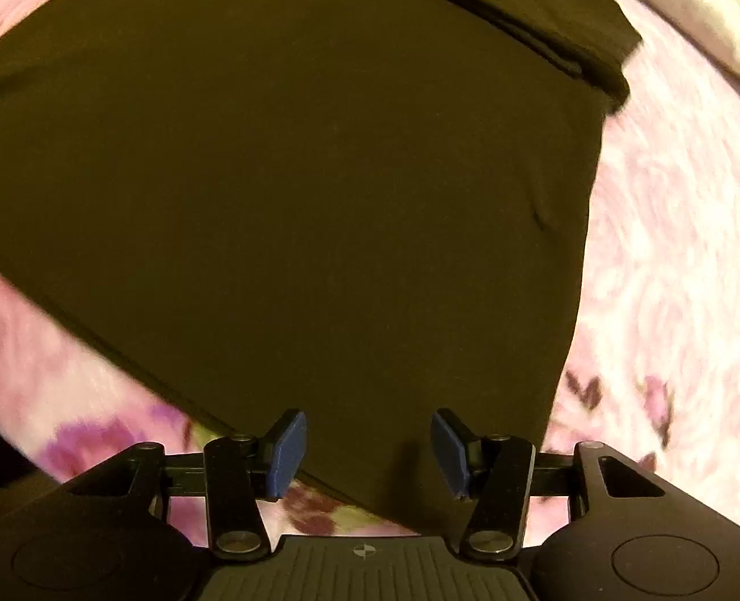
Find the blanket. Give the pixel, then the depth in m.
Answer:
(698, 275), 0.255 m

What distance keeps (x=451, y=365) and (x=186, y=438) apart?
0.382ft

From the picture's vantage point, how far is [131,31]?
8.01 inches

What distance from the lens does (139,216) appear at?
17.2 cm

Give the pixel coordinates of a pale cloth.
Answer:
[709, 11]

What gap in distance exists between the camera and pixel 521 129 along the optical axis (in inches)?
9.35

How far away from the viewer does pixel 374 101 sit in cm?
22.0

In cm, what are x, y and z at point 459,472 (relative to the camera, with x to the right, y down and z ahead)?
(2.2, 4.1, 9.5)

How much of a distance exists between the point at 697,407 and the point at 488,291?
0.598 ft

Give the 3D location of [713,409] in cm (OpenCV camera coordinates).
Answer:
(24.6, 7.3, 22.0)

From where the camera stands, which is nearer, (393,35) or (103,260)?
(103,260)

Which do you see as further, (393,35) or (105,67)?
(393,35)

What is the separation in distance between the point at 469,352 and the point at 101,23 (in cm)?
31.6

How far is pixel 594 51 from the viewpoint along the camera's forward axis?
28.0cm

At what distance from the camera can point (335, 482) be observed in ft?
0.53

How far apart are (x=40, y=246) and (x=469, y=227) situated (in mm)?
212

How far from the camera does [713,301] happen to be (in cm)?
25.2

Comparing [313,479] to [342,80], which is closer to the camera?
[313,479]

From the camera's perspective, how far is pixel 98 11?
0.20 m
